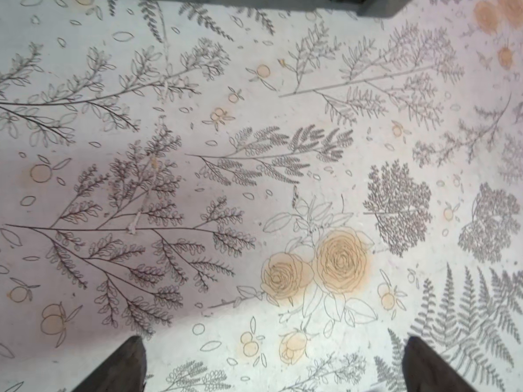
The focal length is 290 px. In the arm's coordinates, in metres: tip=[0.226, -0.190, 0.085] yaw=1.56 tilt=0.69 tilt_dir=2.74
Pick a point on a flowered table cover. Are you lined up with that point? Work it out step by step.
Flowered table cover: at (266, 188)
Going straight down, the gripper lands at: (231, 301)
Gap right in the image: about 0.020 m
Gap up in the image: about 0.062 m
Image right, in the arm's axes = (cos(yaw), sin(yaw)) = (cos(1.56), sin(1.56)) = (0.011, 1.000)
Image up, in the arm's axes = (-sin(yaw), cos(yaw)) = (-1.000, 0.011)
Move = gap right * image right + gap up * image up = 0.020 * (0.011, 1.000) + 0.062 * (-1.000, 0.011) = (-0.062, 0.021) m
New position = tip + move = (0.226, -0.190) + (-0.062, 0.021) = (0.164, -0.169) m
Distance to move = sqrt((-0.062)^2 + 0.021^2) = 0.065 m
Lined up (within 0.02 m)? 0.065 >= 0.02, so no
